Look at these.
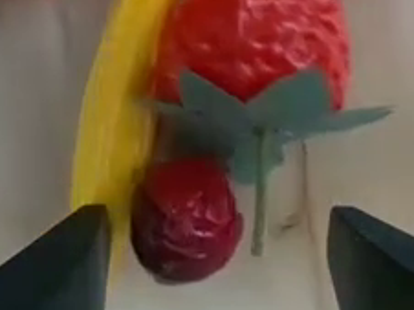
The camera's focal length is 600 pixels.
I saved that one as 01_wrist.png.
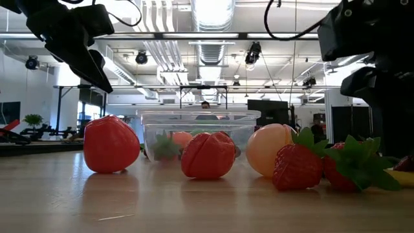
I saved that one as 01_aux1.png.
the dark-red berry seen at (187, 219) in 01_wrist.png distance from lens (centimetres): 9.8
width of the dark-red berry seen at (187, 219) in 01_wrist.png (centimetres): 1.8
